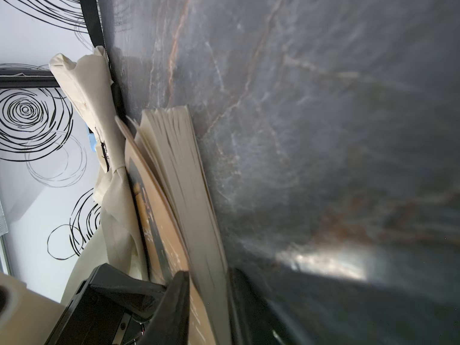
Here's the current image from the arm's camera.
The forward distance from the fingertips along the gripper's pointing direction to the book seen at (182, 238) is 13mm.
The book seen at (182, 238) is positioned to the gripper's left.
